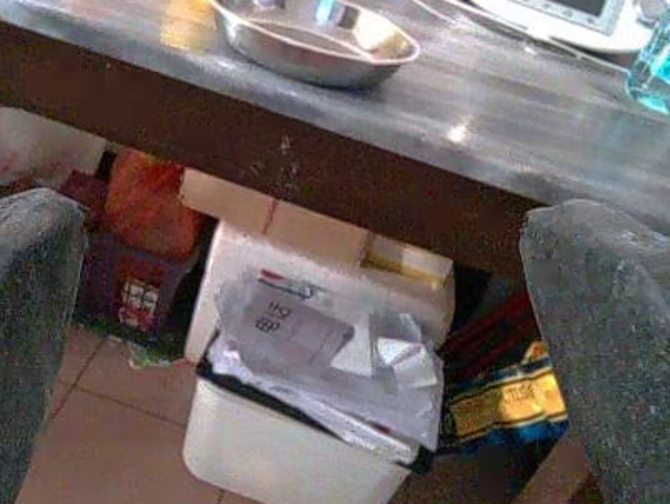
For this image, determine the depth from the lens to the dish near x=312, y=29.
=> 20.0 inches from the camera.
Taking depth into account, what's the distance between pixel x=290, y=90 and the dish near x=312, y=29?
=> Around 4.0 inches, point to point.
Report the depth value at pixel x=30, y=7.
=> Roughly 16.5 inches.
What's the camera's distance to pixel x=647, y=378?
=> 3.0 inches.
